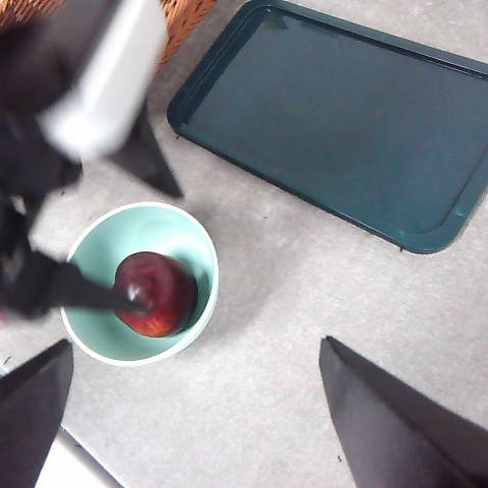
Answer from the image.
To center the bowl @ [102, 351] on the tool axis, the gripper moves 63 millimeters left and 105 millimeters down.
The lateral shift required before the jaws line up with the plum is 26 millimeters left.
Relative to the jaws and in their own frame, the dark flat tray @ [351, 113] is 128 millimeters right, 34 millimeters up and 288 millimeters forward.
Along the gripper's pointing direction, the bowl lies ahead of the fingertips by 153 millimeters.
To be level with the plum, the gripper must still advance 174 millimeters.
